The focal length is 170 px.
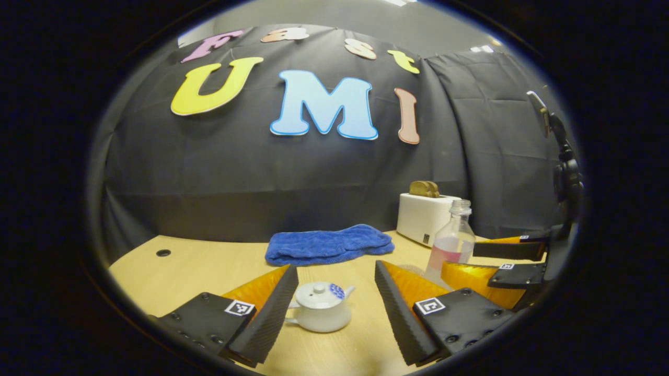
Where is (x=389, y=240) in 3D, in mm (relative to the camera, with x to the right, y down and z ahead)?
(156, 154, 436)

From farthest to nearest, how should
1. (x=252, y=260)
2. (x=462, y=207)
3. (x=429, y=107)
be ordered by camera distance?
(x=429, y=107)
(x=252, y=260)
(x=462, y=207)

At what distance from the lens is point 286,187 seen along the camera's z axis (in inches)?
19.36

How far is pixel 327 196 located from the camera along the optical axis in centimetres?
53.7

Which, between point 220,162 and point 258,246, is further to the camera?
point 258,246

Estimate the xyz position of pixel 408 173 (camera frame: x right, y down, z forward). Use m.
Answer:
(0.309, -0.089, 0.642)

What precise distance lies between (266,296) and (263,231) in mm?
443

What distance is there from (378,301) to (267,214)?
1.329ft

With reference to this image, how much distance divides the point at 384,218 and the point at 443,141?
1.730ft

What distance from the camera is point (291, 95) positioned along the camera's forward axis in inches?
18.45

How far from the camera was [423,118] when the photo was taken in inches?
26.14

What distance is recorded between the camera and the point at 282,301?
89 mm

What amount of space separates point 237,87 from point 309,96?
0.265 metres

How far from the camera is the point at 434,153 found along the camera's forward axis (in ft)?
2.214

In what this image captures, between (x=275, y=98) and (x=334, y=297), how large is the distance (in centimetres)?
61.2

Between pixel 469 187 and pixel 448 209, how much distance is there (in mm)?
450

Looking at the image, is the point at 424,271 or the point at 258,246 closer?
the point at 424,271

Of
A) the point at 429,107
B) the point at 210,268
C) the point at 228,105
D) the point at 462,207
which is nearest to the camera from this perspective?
the point at 462,207

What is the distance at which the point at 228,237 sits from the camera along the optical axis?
1.466 ft

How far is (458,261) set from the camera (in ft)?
0.507

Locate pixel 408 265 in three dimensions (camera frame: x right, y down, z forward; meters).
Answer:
(0.178, 0.199, 0.336)

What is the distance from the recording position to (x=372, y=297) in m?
0.237

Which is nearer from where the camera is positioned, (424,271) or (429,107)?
(424,271)
